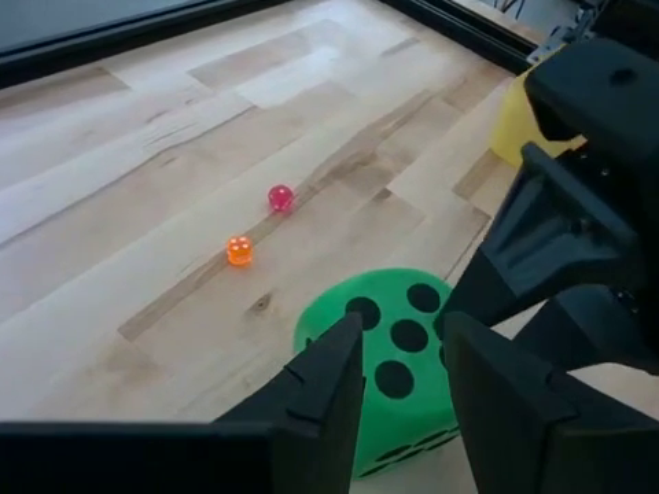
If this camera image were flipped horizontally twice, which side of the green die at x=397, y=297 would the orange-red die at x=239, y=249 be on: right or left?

left

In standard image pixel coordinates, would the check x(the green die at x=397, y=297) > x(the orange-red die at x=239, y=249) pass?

yes

